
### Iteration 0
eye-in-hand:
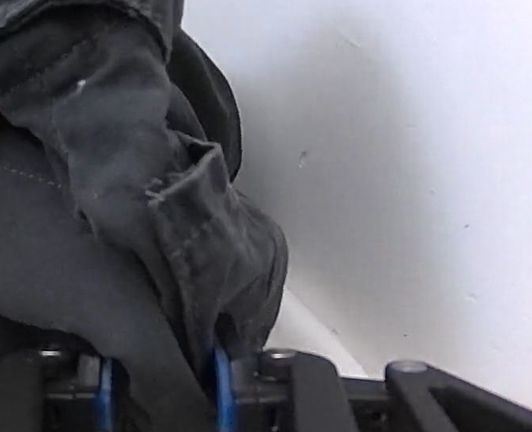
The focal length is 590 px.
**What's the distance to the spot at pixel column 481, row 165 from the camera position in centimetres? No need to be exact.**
22 centimetres.

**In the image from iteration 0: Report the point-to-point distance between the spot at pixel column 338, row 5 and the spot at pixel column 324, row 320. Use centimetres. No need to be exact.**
16 centimetres.

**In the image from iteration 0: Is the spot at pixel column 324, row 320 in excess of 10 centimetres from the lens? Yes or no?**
Yes.


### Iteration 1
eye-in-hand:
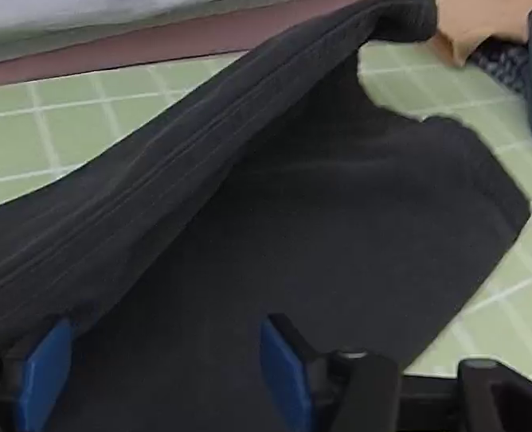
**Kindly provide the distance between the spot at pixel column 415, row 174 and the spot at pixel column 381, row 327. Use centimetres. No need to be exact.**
9 centimetres.

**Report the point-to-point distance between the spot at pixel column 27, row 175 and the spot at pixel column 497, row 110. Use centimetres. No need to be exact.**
34 centimetres.

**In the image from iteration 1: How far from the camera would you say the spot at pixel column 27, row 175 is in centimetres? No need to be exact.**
28 centimetres.

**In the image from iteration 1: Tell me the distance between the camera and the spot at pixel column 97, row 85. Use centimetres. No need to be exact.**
33 centimetres.

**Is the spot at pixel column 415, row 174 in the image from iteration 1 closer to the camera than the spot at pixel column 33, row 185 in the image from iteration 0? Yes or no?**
No.

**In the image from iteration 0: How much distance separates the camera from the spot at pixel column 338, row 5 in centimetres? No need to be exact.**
27 centimetres.

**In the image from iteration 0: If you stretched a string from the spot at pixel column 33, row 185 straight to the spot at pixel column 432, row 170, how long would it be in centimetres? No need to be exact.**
17 centimetres.

